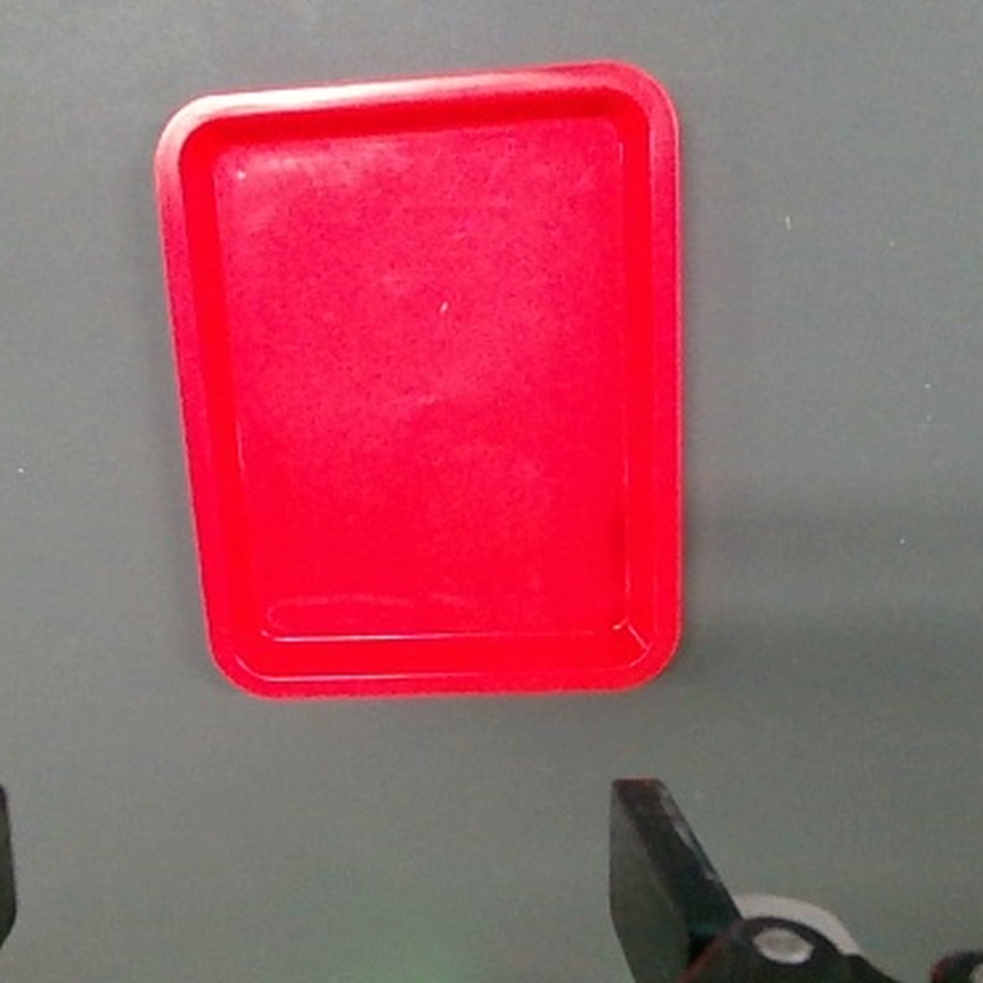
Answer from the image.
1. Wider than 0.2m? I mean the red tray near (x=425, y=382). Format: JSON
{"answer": true}
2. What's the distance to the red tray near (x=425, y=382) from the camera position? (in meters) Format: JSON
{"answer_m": 0.571}
